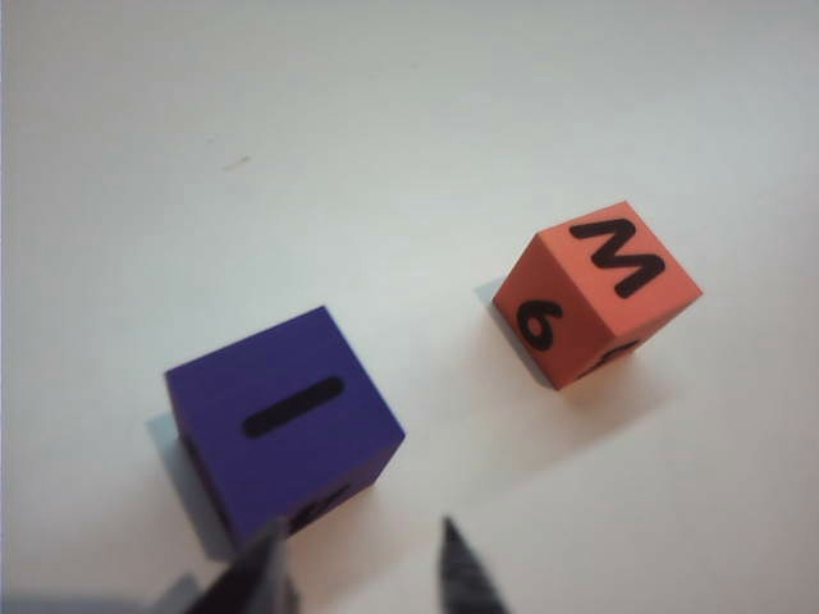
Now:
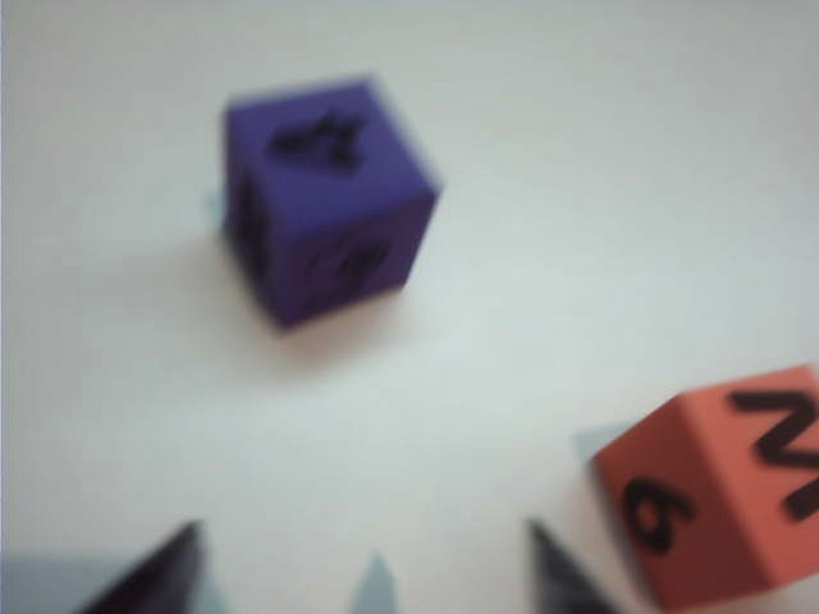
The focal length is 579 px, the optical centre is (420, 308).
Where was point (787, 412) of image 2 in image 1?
[613, 232]
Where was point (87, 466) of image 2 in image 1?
[111, 374]
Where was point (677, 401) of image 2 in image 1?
[536, 239]
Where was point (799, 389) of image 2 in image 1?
[620, 216]
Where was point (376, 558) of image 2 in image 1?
hidden
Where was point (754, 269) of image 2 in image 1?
[595, 143]
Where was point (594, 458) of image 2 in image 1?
[493, 300]
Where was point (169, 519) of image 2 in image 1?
hidden
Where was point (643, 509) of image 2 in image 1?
[531, 322]
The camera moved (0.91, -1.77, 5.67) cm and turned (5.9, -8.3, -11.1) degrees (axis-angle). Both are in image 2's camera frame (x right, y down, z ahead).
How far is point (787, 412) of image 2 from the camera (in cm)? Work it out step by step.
Match in image 1: (613, 232)
Lens distortion: small
Corrected for the turn = (613, 232) rotated by (-5.9, 8.3, 11.1) degrees = (716, 338)
Parallax in y = 338 - 412 = -74 px
Pixels from centre = 338 - 308 = 30 px
Depth = (focal length * move down - pixels from centre * move ahead) / parallax = (579 * (-1.77) - 30 * 5.67) / (-74) = (-1024.83 - 170.1) / (-74) = -1194.93 / (-74) = 16.1 cm
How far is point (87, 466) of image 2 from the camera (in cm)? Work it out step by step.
Match in image 1: (111, 374)
Lens distortion: small
Corrected for the turn = (111, 374) rotated by (-5.9, 8.3, 11.1) degrees = (197, 379)
Parallax in x = 197 - 87 = 110 px
Pixels from centre = 197 - 420 = -223 px
Depth = (focal length * move right - pixels from centre * move ahead) / parallax = (579 * 0.91 - (-223) * 5.67) / 110 = (526.89 - (-1264.41)) / 110 = 1791.3 / 110 = 16.3 cm
